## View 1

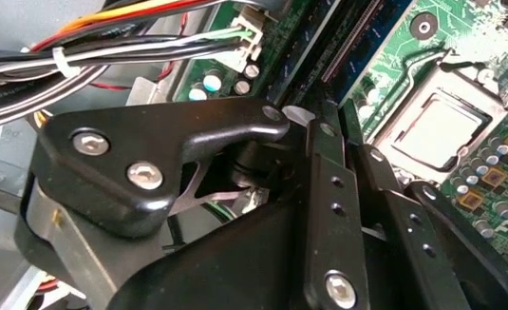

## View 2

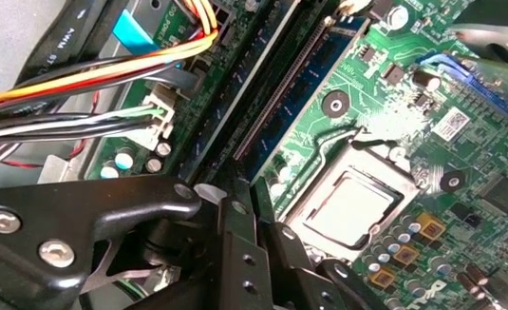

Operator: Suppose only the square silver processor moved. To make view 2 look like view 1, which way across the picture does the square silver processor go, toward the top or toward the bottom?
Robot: Toward the top.
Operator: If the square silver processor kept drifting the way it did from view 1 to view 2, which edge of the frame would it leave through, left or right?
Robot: Left.
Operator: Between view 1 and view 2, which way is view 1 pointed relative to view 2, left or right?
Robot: Left.
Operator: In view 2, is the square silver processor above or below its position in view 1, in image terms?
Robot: Below.
